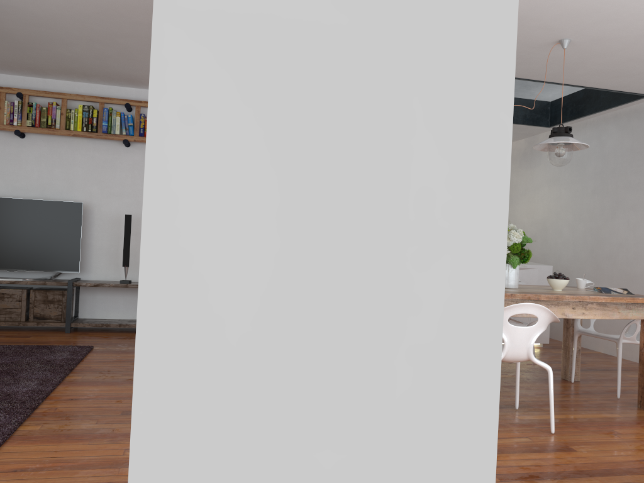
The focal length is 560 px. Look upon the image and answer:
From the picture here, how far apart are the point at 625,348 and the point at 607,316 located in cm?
233

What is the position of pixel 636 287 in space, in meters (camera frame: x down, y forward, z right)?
(0.44, 5.37, 3.03)

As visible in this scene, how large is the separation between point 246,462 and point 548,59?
4198 mm

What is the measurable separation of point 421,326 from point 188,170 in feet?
1.94

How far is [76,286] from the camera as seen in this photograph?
5533 millimetres

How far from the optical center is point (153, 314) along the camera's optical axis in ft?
3.59

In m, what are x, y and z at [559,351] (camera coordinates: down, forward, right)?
(1.13, 5.70, 2.42)

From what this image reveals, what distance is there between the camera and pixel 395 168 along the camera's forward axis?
1203mm

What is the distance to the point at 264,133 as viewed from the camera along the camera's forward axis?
114 cm

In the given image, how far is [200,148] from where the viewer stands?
1.11 metres

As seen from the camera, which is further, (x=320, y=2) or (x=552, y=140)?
(x=552, y=140)

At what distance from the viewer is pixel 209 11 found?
1.12 metres

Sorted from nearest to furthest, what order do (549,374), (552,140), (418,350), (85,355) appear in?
(418,350) → (549,374) → (552,140) → (85,355)

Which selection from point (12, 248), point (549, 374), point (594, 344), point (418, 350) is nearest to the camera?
point (418, 350)

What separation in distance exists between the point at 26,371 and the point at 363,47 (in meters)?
3.50

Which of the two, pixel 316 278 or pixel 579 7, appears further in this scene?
pixel 579 7

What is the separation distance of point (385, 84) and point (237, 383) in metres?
0.70

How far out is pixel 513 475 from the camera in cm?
245

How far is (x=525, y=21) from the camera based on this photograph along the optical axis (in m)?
3.68

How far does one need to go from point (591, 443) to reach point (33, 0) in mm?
4354

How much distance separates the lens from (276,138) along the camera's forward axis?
1.15 meters

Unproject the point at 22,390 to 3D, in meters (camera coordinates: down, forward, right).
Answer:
(0.88, 3.29, -1.76)
